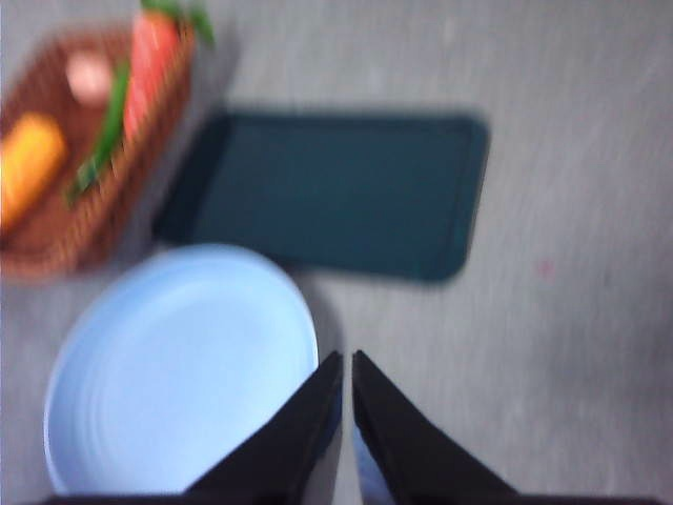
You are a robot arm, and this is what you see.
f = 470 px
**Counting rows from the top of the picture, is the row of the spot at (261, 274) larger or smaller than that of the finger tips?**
The row number is smaller for the spot at (261, 274).

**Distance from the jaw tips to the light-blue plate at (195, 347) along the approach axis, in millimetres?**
Estimated 200 mm.

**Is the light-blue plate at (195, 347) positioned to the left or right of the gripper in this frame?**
It's left for the light-blue plate at (195, 347).

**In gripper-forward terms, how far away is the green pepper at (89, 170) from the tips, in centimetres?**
Around 34.0 cm forward.

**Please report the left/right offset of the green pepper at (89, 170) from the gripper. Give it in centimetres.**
It's 23.9 cm to the left.

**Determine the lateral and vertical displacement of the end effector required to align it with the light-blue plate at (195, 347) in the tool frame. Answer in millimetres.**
It's 112 mm to the left and 123 mm down in the gripper's frame.

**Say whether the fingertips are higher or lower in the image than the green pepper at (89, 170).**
The fingertips are lower in the image.

